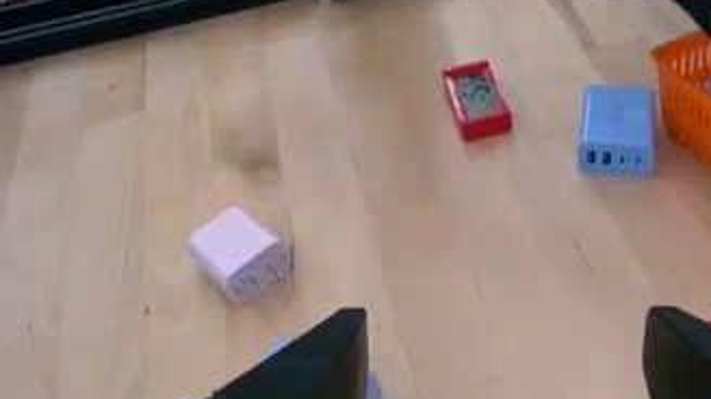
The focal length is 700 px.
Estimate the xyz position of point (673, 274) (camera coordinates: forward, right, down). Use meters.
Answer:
(0.374, 0.178, 0.042)

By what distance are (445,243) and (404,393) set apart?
9.9cm

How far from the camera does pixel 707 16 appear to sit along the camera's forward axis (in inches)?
14.64

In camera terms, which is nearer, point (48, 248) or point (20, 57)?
point (48, 248)

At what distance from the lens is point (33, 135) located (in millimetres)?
565

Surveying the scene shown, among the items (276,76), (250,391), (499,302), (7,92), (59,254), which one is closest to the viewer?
(250,391)

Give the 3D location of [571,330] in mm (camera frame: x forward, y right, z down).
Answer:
(364, 116, 70)

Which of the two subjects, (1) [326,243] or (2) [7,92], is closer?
(1) [326,243]

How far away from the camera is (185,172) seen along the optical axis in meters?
0.51

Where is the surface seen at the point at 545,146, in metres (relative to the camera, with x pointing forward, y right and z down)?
(0.459, 0.127, -0.035)

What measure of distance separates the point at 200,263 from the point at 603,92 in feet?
0.89

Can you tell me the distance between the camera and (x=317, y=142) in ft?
1.64

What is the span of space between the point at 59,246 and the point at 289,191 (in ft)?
0.49

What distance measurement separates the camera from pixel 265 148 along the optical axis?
0.51m

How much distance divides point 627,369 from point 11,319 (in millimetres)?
356

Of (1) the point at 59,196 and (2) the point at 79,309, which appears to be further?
(1) the point at 59,196

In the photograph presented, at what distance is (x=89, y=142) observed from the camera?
1.799 feet

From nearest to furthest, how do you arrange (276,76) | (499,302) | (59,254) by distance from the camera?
(499,302)
(59,254)
(276,76)

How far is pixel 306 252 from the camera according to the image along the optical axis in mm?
436

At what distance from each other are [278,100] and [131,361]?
8.72 inches

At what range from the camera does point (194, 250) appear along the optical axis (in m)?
0.43

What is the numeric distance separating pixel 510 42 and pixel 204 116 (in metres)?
0.24

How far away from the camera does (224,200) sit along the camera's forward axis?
48.0 cm
